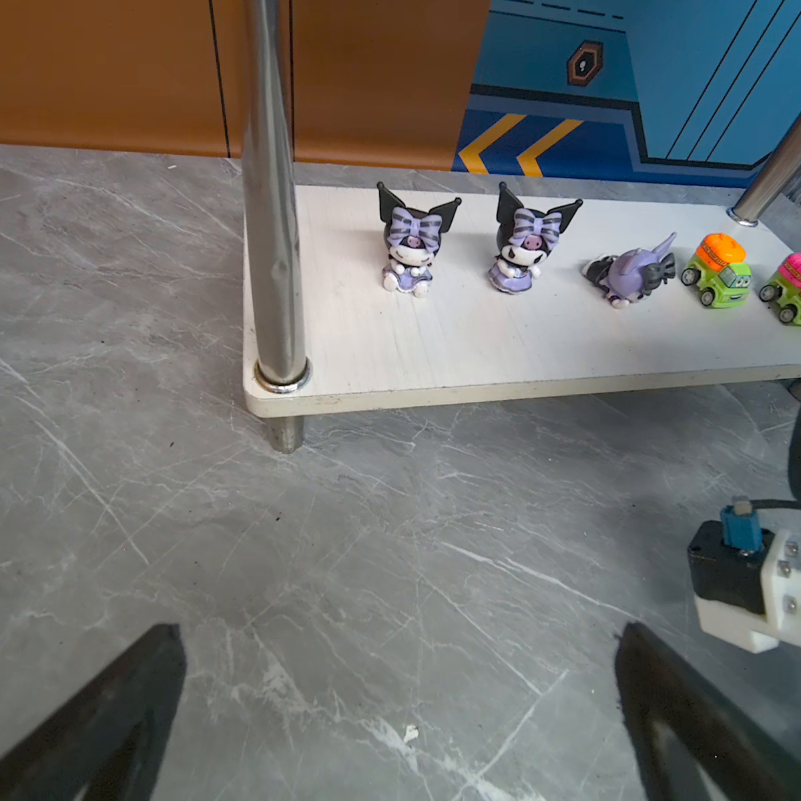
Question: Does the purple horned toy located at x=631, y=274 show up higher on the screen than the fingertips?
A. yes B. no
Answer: A

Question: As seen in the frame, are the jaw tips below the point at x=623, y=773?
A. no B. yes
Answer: A

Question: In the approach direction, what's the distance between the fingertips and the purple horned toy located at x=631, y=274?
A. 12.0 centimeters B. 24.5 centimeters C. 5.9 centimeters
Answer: B

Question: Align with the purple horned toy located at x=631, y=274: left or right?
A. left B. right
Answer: B

